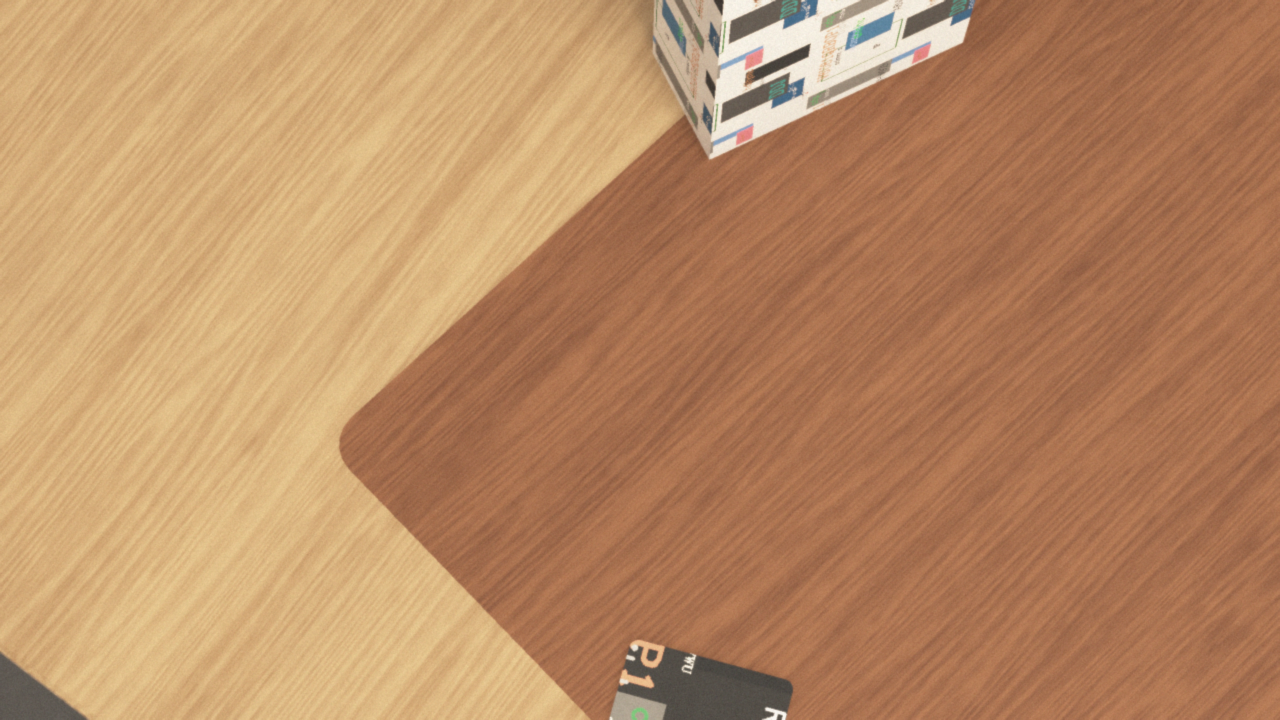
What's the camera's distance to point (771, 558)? The camera's distance to point (771, 558) comes out to 36 inches.
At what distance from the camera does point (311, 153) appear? The range from the camera to point (311, 153) is 38 inches.
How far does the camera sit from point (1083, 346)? In this image, the depth of point (1083, 346) is roughly 37 inches.
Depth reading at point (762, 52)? The picture puts point (762, 52) at a depth of 35 inches.
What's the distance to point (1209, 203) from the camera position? By my estimate, point (1209, 203) is 38 inches from the camera.
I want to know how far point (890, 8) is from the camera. The estimated depth of point (890, 8) from the camera is 36 inches.
